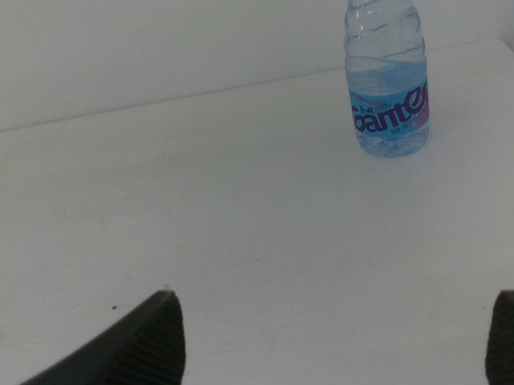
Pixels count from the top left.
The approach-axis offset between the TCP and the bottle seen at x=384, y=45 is 28.9 cm.
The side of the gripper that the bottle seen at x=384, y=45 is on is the right.
